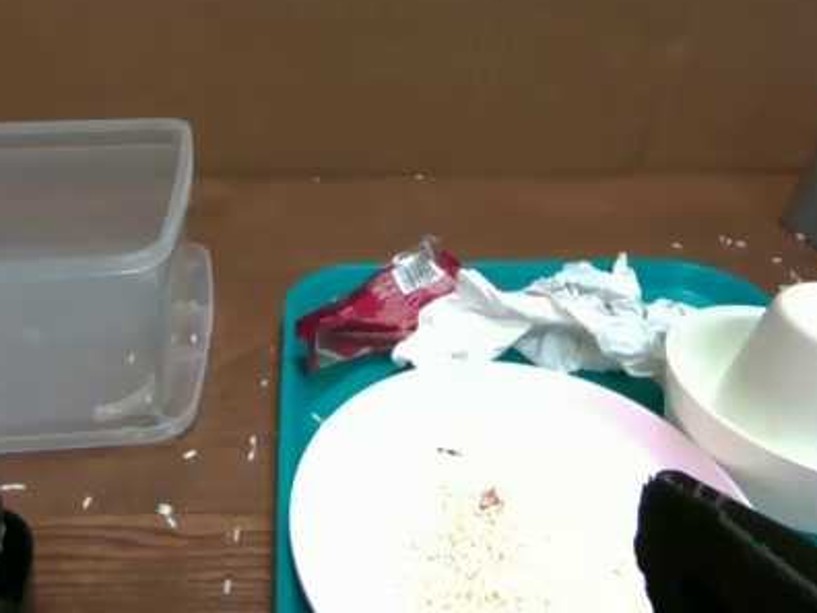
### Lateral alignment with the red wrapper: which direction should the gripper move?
right

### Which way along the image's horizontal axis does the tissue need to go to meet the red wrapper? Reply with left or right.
left

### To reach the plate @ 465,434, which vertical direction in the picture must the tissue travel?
down

